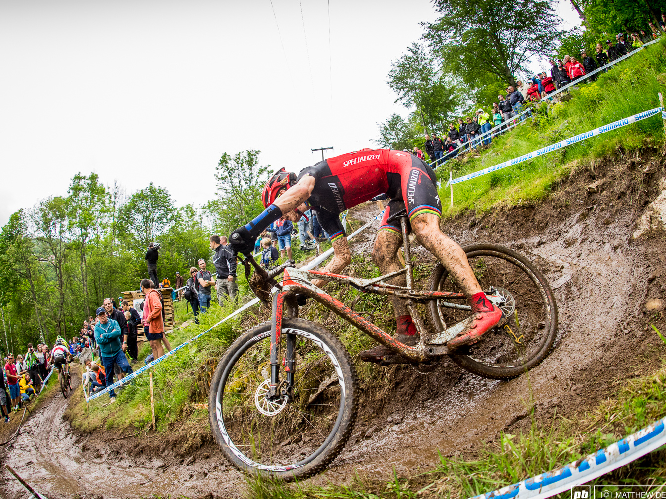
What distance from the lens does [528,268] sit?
136 inches

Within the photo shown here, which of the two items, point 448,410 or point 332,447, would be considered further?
point 448,410

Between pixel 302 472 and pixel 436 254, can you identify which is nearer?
pixel 302 472

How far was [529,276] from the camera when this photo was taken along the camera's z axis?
11.5 ft

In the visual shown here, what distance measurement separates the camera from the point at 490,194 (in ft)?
21.6

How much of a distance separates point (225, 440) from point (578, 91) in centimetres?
948

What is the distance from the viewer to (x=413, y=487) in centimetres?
217

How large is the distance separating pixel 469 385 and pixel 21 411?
19.5 metres

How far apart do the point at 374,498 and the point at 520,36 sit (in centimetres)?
3232

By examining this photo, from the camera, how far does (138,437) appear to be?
6.40m

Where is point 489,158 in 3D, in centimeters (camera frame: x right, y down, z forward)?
(419, -245, 1011)

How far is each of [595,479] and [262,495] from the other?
175 cm

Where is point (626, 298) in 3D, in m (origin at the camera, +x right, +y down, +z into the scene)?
(2.58, 0.44, 3.36)

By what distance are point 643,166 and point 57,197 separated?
47.7m

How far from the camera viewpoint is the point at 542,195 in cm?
528

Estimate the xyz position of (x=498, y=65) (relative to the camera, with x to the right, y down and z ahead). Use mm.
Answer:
(11931, -13375, 27313)

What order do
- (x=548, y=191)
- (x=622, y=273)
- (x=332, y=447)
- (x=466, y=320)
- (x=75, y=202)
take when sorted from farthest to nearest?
(x=75, y=202), (x=548, y=191), (x=622, y=273), (x=466, y=320), (x=332, y=447)

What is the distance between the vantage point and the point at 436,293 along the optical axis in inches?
131

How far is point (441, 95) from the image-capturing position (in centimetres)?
3784

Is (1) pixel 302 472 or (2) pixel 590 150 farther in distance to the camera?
(2) pixel 590 150

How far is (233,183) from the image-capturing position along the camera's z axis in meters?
37.0

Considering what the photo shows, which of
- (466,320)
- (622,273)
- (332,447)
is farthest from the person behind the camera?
(622,273)

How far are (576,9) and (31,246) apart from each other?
56023 mm
